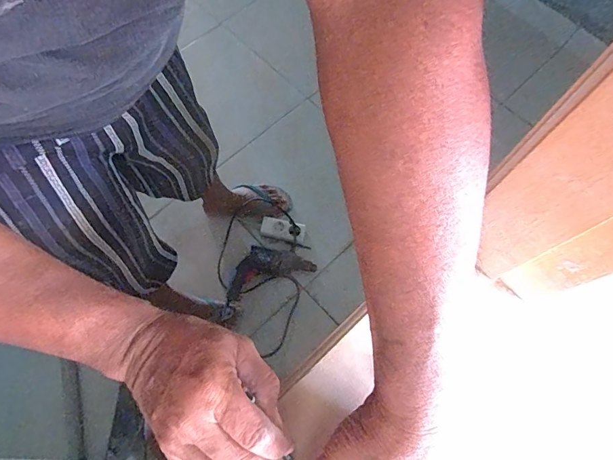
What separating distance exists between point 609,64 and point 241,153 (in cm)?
131.5

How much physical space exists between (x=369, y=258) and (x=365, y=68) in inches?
4.06

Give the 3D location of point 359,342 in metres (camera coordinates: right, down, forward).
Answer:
(0.047, 0.100, 0.363)

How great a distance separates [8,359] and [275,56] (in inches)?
53.91

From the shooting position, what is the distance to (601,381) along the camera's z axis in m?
1.412

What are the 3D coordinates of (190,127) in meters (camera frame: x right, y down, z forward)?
(-0.223, -0.196, 0.765)

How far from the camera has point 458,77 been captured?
190 mm

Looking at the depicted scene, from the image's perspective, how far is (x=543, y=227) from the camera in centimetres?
29.6

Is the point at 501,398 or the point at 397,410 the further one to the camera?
the point at 501,398

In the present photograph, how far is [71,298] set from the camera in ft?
0.973

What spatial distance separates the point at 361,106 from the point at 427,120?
3.3 cm

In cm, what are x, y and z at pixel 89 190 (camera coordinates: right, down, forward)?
(-30.5, -5.5, 55.6)

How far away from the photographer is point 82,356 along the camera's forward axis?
0.981ft

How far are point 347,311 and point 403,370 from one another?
1017 mm

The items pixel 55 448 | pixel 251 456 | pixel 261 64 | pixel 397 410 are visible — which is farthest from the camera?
pixel 261 64

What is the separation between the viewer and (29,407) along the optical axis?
108.2 centimetres

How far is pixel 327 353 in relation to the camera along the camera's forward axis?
14.38 inches

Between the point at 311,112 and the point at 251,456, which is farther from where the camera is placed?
the point at 311,112

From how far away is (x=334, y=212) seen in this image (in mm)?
1383

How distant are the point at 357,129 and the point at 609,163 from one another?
0.138 metres

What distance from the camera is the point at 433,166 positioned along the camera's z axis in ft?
0.662

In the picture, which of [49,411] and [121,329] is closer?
[121,329]

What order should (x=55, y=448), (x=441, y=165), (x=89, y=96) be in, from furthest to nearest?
(x=55, y=448) → (x=89, y=96) → (x=441, y=165)
